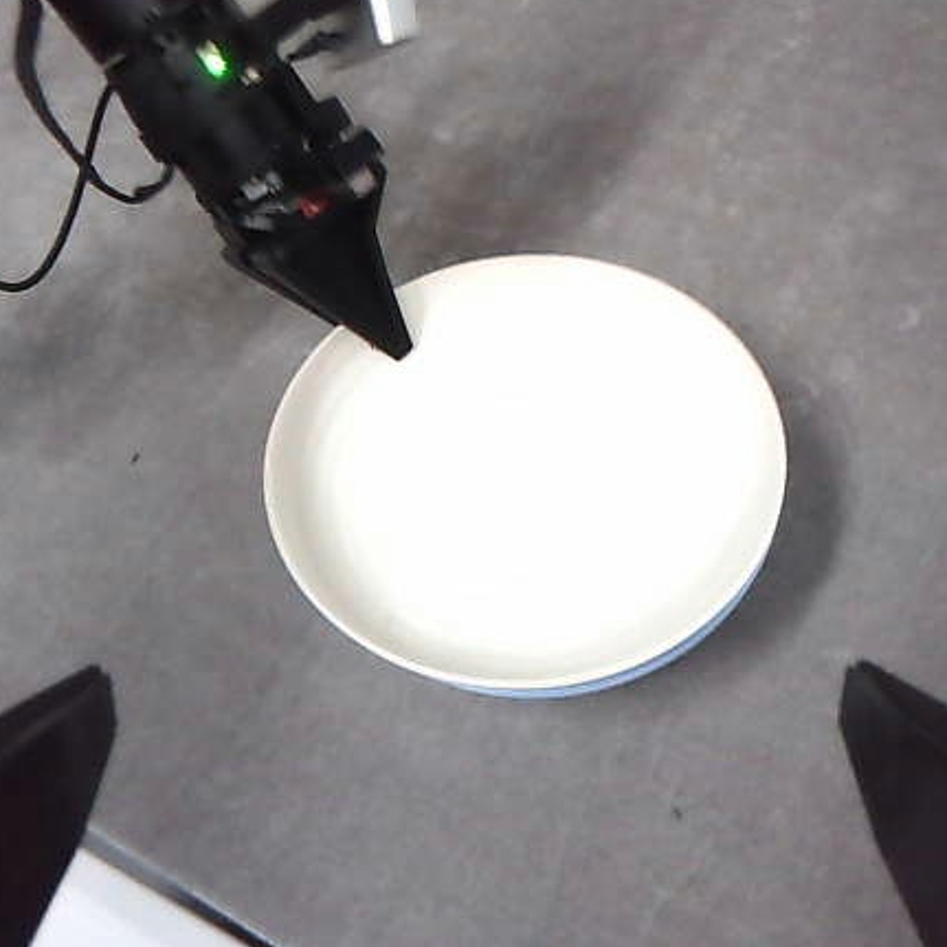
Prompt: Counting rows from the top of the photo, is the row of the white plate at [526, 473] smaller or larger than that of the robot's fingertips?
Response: The row number is smaller for the white plate at [526, 473].

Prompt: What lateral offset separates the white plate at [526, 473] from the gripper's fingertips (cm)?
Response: Roughly 2.2 centimeters right for the white plate at [526, 473].

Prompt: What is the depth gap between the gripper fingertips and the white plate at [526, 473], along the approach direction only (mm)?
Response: Looks like 300 millimeters.

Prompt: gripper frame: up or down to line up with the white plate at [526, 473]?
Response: In the tool frame, pointing straight at the white plate at [526, 473] requires the gripper to move down.

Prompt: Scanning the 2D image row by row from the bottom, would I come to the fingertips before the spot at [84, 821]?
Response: No.

